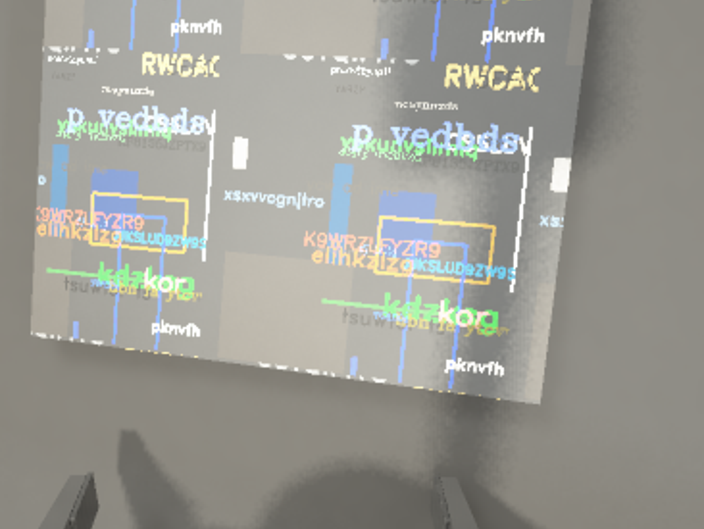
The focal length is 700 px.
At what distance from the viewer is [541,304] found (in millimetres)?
160

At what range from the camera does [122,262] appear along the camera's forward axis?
0.175 metres

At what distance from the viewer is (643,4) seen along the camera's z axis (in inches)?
6.50

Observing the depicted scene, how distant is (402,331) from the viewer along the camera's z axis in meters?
0.165

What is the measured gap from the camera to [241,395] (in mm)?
184

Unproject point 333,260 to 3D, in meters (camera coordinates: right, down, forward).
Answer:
(-0.004, -0.001, 0.167)

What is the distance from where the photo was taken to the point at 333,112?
165 mm

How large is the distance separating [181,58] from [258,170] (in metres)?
0.033

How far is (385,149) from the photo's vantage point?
0.164 m

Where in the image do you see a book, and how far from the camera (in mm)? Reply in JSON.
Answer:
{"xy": [314, 100], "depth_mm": 166}

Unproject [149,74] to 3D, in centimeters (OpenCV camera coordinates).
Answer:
(-5.0, -4.7, 17.2)

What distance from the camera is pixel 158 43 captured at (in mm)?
172
